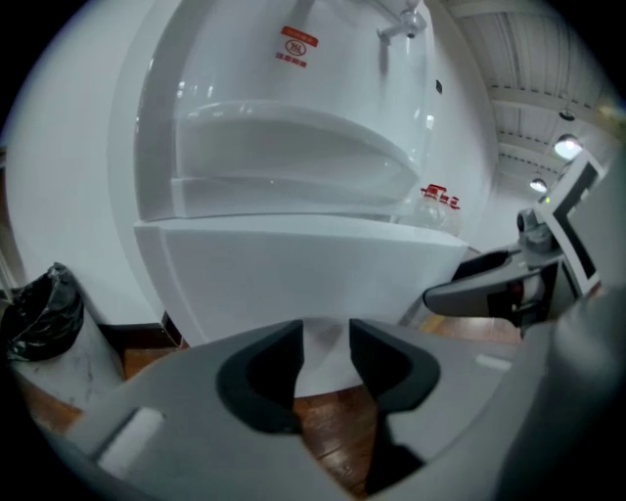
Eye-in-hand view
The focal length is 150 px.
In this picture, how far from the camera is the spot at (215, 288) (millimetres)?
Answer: 82
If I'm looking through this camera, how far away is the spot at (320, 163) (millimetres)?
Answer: 78
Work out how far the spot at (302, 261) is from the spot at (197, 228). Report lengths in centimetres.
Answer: 6.4
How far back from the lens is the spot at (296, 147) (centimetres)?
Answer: 6.6
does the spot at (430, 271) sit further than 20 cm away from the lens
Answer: no
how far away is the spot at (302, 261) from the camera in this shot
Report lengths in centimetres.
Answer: 8.7
